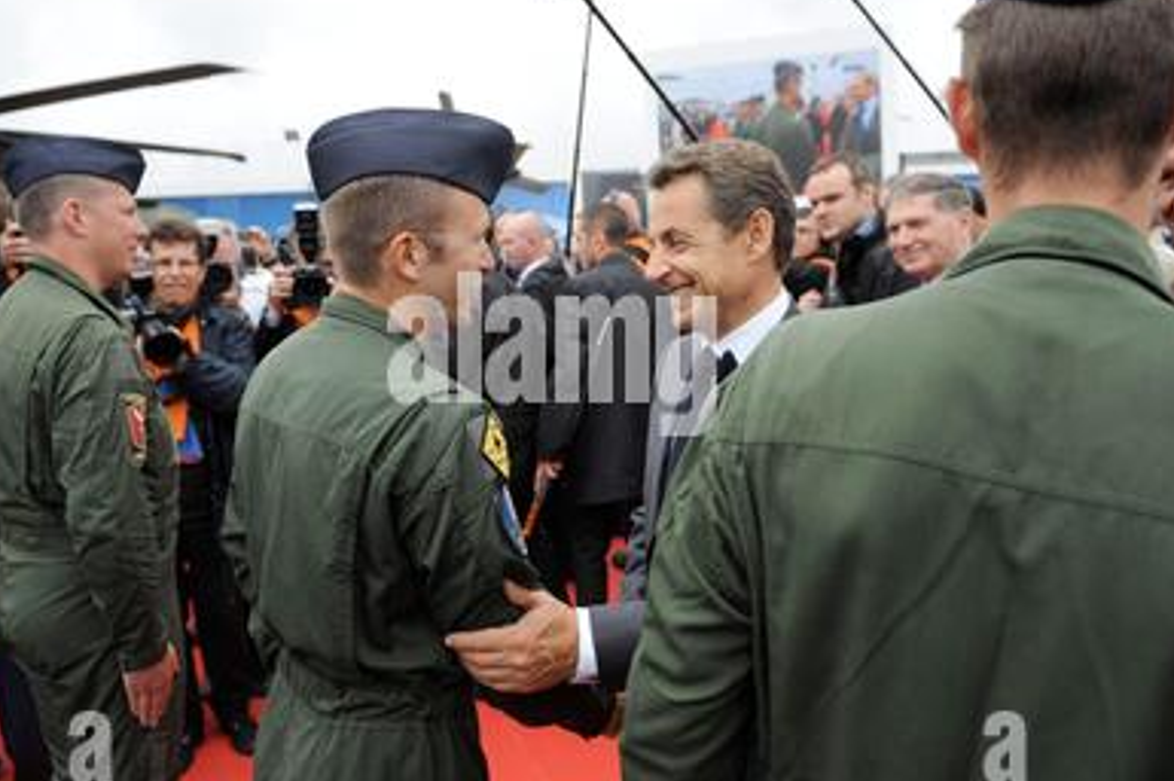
### How far into the scene is the man in dark suit at [748, 306], counting from the camera, in m? Roughly is fine. Format: JSON
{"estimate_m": 2.0}

### What is the Euclidean distance between the military officer in green flight suit at [385, 489] and the man in dark suit at [748, 306], in m? Roughly is fine. Format: JSON
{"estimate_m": 0.8}

### Which is the more distant of the green flight suit at [80, 529] and the photographer at [202, 434]? Format: JSON
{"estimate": "photographer"}

